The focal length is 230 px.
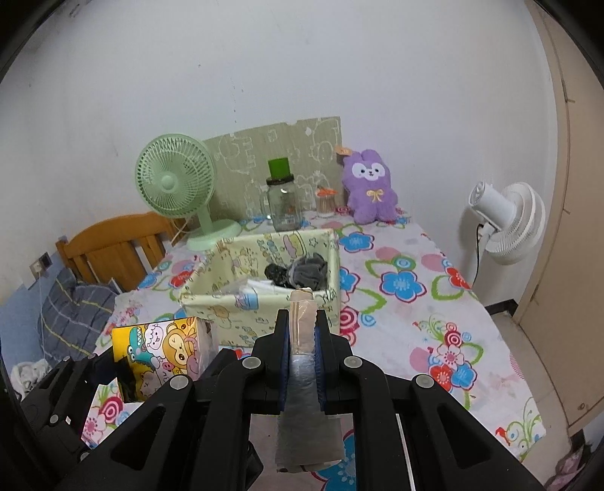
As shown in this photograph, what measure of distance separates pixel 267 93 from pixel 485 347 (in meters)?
0.757

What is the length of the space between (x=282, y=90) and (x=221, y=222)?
446 millimetres

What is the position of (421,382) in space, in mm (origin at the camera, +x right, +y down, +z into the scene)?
(43, 43, 65)

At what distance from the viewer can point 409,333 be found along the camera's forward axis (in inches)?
11.01

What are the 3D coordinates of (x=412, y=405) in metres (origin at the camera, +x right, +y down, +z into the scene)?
(0.038, 0.050, 0.061)

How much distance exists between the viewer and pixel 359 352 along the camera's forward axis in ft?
0.895

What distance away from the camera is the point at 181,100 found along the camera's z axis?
53.4 cm

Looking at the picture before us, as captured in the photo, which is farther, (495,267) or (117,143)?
(495,267)

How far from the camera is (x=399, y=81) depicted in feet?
1.630

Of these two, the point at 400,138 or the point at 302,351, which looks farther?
the point at 400,138

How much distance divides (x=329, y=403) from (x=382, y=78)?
0.759m

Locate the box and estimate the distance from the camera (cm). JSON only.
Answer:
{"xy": [226, 302], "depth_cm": 24.9}

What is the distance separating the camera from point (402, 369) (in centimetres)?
23.7

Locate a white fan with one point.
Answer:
(509, 223)

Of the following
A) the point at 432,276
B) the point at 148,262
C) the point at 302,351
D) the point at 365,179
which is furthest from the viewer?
the point at 148,262

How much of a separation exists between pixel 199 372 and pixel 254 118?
677mm

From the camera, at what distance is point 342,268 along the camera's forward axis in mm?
434

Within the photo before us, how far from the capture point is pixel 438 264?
39.3 cm

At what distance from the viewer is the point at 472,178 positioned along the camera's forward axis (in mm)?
634
